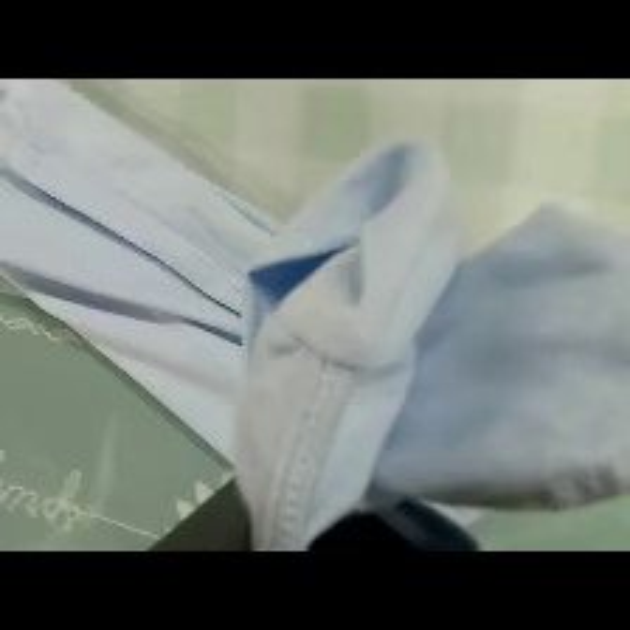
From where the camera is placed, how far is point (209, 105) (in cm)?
39.8

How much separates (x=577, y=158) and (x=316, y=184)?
14.0 cm

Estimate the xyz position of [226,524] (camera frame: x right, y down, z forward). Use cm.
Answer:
(-1.0, 3.9, 14.3)

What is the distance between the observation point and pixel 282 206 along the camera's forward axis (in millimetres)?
390

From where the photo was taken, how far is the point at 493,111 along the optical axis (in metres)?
0.344

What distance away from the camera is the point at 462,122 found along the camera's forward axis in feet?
1.146

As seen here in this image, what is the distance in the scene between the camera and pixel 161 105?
1.339 ft

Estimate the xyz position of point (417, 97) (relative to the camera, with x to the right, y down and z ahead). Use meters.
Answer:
(0.079, -0.140, 0.356)

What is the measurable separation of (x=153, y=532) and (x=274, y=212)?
0.204 meters

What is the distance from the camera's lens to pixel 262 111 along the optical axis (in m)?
0.387

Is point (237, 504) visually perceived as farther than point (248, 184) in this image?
No

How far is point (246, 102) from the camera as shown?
0.390m

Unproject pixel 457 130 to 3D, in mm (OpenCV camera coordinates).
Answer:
(100, -119, 351)

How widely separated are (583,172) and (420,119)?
89 mm

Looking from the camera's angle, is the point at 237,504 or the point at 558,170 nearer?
the point at 237,504

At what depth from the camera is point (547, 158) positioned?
0.338 meters

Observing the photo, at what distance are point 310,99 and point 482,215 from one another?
0.120 metres

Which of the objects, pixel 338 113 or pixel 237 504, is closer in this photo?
pixel 237 504

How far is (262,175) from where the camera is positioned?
1.288 feet

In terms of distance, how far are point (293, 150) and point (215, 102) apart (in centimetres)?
6.0
